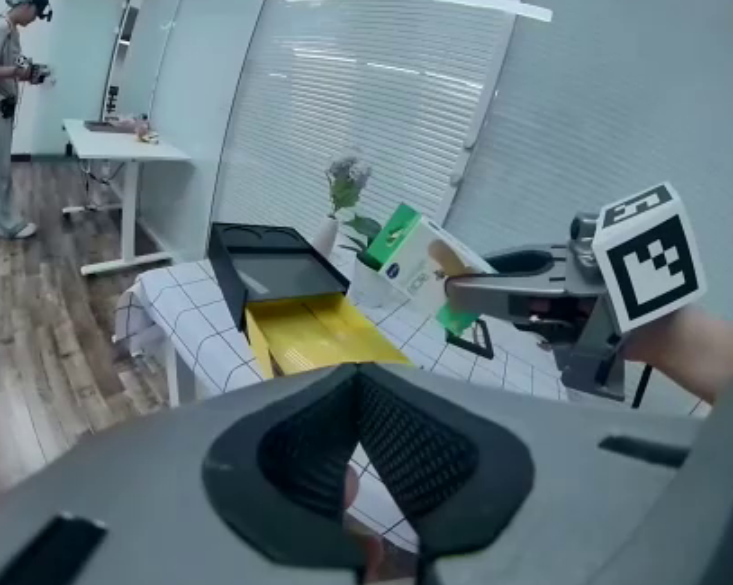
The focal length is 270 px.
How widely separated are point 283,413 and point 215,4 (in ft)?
6.53

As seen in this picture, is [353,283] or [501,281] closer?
[501,281]

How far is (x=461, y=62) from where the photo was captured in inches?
23.03

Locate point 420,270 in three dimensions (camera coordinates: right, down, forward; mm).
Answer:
(51, -19, 253)

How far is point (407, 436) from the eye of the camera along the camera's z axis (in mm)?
88

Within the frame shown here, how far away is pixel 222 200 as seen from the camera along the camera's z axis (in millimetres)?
1205

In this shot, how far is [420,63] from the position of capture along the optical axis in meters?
0.64

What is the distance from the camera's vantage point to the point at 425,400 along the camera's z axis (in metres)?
0.09

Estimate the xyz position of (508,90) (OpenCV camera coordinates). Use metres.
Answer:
(0.407, -0.534, 0.571)

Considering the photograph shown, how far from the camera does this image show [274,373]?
0.34 metres

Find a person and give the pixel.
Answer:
(4, 114)

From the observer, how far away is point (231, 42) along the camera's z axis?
891 millimetres

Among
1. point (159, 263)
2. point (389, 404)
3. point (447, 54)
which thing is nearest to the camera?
point (389, 404)

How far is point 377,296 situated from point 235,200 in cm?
96.6

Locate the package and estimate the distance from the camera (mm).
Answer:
(407, 254), 252 mm

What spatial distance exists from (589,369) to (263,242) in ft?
1.80

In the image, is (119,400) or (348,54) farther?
(119,400)

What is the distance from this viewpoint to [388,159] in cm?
78.6

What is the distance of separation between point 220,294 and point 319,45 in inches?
38.02
